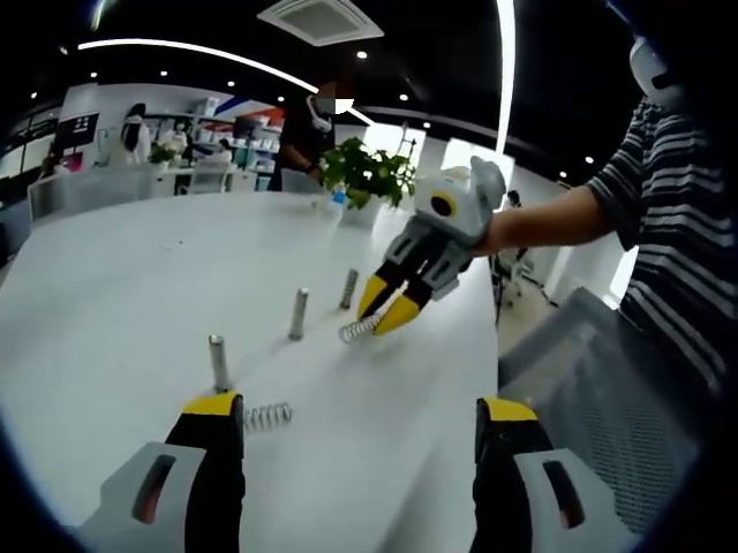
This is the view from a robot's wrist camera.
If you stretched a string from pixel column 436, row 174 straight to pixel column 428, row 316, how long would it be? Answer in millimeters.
I'd say 237 millimeters.
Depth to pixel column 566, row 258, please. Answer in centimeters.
Close to 340 centimeters.
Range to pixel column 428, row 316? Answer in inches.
It's roughly 15 inches from the lens.
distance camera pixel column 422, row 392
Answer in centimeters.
23 centimeters.
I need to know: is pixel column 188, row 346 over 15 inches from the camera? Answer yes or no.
No.
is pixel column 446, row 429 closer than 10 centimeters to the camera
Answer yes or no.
No.
